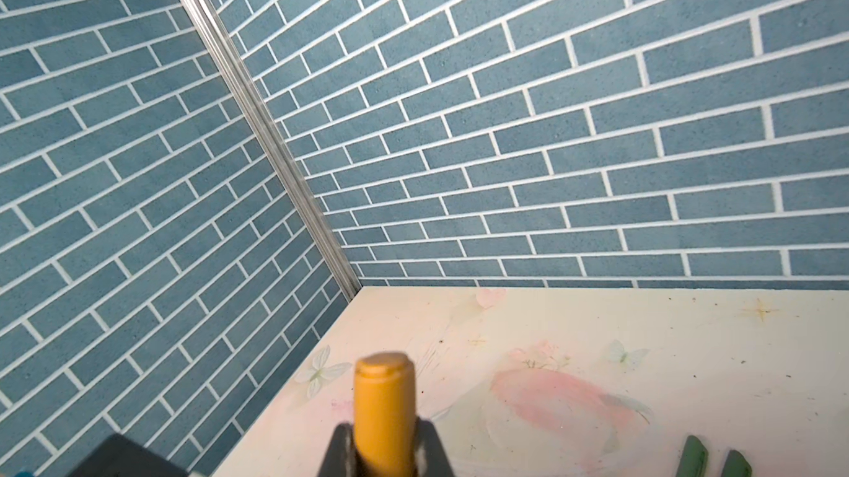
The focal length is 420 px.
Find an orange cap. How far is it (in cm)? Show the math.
Location: (383, 379)
Opposite edges: (358, 454), (413, 455)
Span in the image = √((413 − 358)² + (455 − 454)²) = 55 px
Real span ≈ 1.1 cm
Distance = focal length × real span / span in the image = 420 × 1.1 / 55 = 8.4 cm
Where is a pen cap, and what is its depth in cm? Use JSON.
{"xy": [689, 474], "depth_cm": 36.4}
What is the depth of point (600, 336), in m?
0.535
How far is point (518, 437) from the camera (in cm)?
47.2
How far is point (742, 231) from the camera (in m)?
0.476
